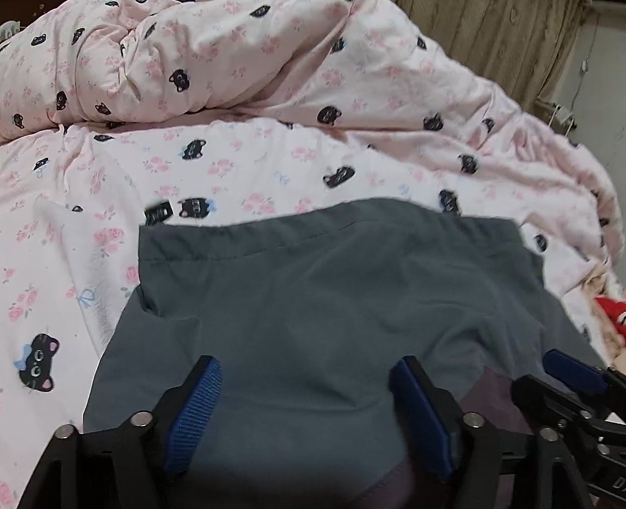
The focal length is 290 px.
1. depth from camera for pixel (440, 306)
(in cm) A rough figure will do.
From where the picture was taken, pixel (440, 306) is about 13 cm away.
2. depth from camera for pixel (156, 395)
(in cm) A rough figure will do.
From where the picture was taken, pixel (156, 395) is about 9 cm away.
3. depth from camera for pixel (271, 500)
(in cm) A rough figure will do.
From where the picture was taken, pixel (271, 500) is about 7 cm away.
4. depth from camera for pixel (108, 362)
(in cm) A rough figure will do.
From where the picture was taken, pixel (108, 362) is about 9 cm away.
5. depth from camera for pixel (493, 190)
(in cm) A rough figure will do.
From where the picture was taken, pixel (493, 190) is about 32 cm away.
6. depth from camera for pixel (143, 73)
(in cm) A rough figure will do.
From where the picture was taken, pixel (143, 73) is about 28 cm away.
